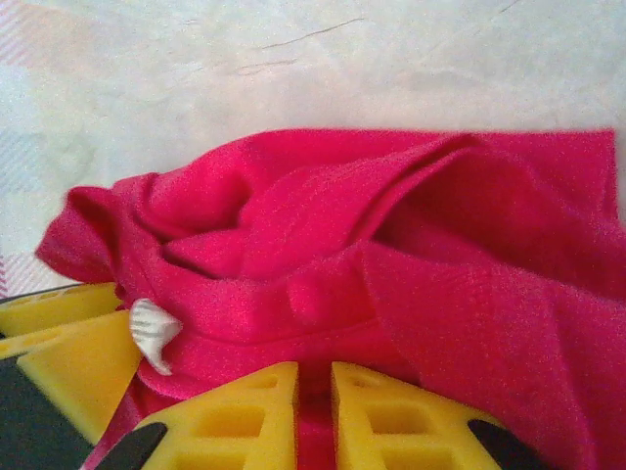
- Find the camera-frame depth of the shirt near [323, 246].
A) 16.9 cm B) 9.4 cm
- B
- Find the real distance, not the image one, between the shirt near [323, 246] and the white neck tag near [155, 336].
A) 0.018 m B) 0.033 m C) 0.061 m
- C
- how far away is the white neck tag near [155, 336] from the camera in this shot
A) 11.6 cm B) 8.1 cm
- A
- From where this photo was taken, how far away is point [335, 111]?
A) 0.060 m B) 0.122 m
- B
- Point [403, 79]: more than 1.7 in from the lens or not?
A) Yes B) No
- A
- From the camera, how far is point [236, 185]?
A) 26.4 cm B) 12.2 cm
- B
